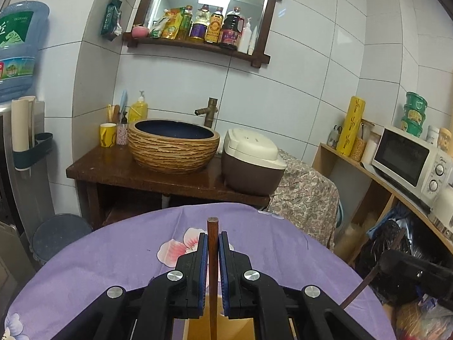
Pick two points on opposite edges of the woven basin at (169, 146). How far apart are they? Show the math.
Real size ≈ 33.0 cm
Opposite edges: (128, 143), (216, 150)
Size in pixels = √((216 - 128)² + (150 - 143)²) = 88 px
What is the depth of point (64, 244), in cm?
56.4
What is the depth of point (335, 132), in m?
1.013
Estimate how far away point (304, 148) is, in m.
1.121
